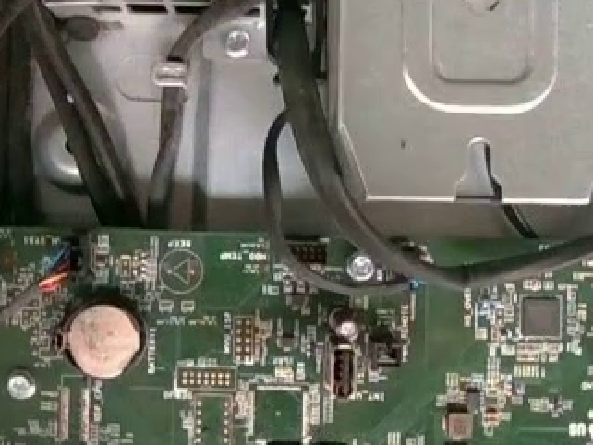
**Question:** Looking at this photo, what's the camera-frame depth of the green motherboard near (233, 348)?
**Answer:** 20.7 centimetres

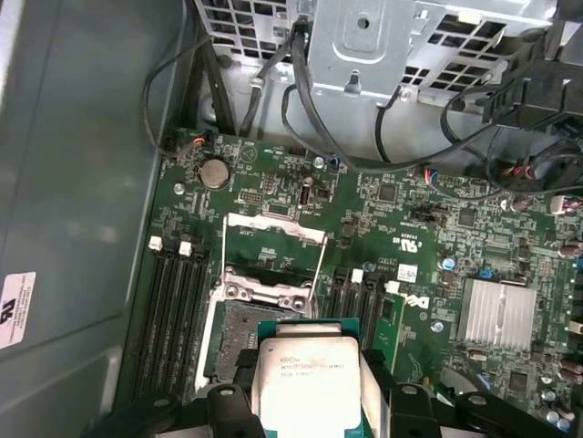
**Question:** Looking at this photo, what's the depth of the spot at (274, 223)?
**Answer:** 25.5 centimetres

